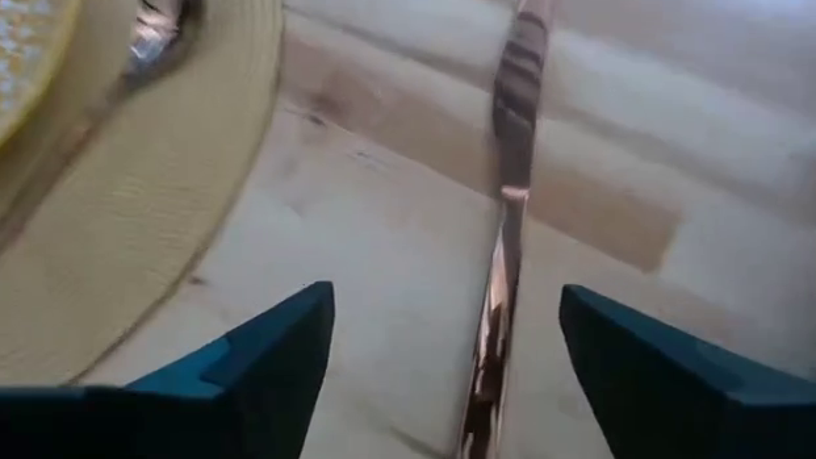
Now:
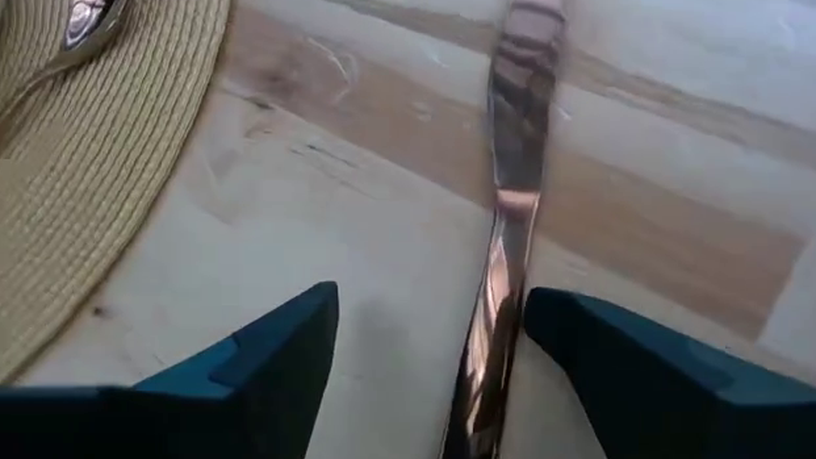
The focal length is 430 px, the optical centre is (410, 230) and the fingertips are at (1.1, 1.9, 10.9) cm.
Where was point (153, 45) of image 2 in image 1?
[220, 64]
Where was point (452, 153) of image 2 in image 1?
[465, 160]
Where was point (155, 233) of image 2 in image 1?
[239, 220]
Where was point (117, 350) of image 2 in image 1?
[216, 309]
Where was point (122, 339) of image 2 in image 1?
[219, 301]
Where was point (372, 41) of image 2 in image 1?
[402, 75]
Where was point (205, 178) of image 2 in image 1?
[276, 176]
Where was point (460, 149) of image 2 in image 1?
[470, 157]
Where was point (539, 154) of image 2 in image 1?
[526, 158]
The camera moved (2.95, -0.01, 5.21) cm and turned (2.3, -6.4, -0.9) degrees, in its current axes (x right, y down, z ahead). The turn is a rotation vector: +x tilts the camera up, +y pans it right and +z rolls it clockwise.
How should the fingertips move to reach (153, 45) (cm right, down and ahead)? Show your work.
Same point in image 1: (220, 64)
Lens distortion: small
With the camera's turn undone = (220, 64) rotated by (-2.3, 6.4, 0.9) degrees = (279, 87)
Parallax in x = 279 − 153 = 126 px
Pixels from centre = 279 − 410 = -131 px
Depth = (focal length × move right − pixels from centre × move ahead) / parallax = (430 × 2.95 − (-131) × 5.21) / 126 = (1268.5 − (-682.51)) / 126 = 1951.01 / 126 = 15.5 cm
Right of the camera = (x − centre x) × depth / focal length = (153 − 410) × 15.5 / 430 = -9.3 cm
Down from the camera = (y − centre y) × depth / focal length = (45 − 230) × 15.5 / 430 = -6.7 cm
From the fingertips = (right, down, depth) − fingertips = (-9.3, -6.7, 15.5) − (1.1, 1.9, 10.9) = (-10.4, -8.6, 4.6) cm
Would the fingertips close on that exact spot? no
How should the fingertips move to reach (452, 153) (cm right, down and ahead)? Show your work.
Same point in image 1: (465, 160)
Lens distortion: small
With the camera's turn undone = (465, 160) rotated by (-2.3, 6.4, 0.9) degrees = (515, 178)
Parallax in x = 515 − 452 = 63 px
Pixels from centre = 515 − 410 = 105 px
Depth = (focal length × move right − pixels from centre × move ahead) / parallax = (430 × 2.95 − 105 × 5.21) / 63 = (1268.5 − 547.05) / 63 = 721.45 / 63 = 11.5 cm
Right of the camera = (x − centre x) × depth / focal length = (452 − 410) × 11.5 / 430 = 1.1 cm
Down from the camera = (y − centre y) × depth / focal length = (153 − 230) × 11.5 / 430 = -2.1 cm
From the fingertips = (right, down, depth) − fingertips = (1.1, -2.1, 11.5) − (1.1, 1.9, 10.9) = (0.0, -4.0, 0.6) cm
Would the fingertips close on that exact spot? no
